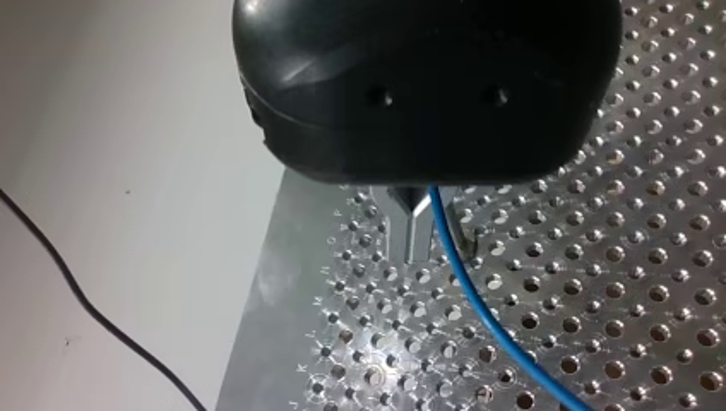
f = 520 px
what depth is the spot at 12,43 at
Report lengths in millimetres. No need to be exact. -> 1900
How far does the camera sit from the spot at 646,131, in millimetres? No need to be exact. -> 302
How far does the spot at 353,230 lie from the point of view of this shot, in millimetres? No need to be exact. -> 334
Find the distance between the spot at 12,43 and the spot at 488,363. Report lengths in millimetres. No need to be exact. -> 2236
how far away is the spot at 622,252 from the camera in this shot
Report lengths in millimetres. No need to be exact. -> 275
